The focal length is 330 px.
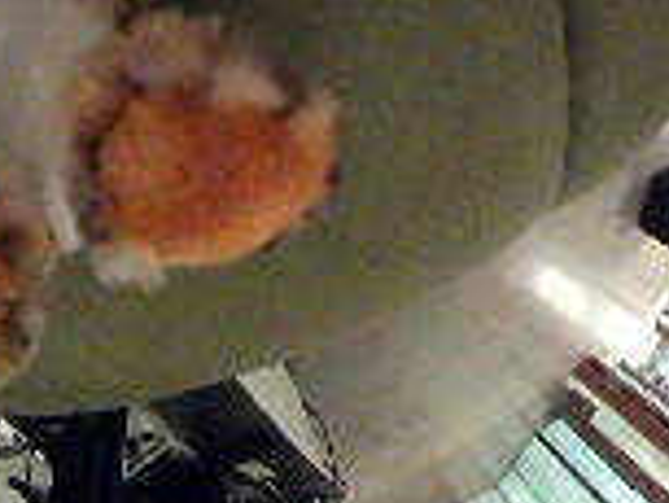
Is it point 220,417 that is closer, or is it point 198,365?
point 198,365

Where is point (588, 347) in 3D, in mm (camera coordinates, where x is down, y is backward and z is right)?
(771, -1895, 1620)

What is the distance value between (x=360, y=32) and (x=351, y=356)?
0.989 meters

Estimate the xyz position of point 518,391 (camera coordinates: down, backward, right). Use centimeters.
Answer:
(84.1, -171.0, 97.8)

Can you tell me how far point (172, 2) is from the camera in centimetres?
8.1

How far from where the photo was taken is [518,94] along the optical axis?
14.9cm

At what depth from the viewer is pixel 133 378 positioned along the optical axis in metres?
0.175

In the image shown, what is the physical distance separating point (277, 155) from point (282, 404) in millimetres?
622

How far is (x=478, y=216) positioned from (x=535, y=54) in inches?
3.90

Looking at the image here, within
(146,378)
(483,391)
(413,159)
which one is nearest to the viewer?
(413,159)

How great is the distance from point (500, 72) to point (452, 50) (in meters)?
0.035

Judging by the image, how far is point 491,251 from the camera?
0.224 m

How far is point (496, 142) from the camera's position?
16.1 centimetres

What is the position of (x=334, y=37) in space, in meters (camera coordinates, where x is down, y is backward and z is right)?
(-0.079, -0.106, 0.000)

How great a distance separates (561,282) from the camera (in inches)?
48.78

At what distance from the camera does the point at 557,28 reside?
0.447 feet

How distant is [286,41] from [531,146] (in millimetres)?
157

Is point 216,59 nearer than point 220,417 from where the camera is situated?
Yes

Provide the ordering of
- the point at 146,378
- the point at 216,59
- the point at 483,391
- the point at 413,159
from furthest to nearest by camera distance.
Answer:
the point at 483,391, the point at 146,378, the point at 413,159, the point at 216,59

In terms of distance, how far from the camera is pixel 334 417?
3.942ft

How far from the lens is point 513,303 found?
1.166 metres

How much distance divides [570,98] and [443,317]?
3.115 ft

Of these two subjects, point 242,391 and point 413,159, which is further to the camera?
point 242,391
